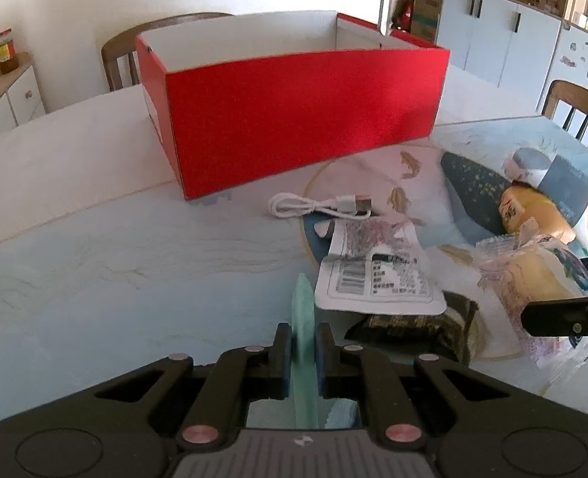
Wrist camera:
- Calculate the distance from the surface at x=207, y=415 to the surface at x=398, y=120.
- around 32.6 centimetres
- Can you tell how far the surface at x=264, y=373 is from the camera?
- around 9.2 centimetres
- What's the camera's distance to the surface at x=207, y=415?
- around 6.5 centimetres
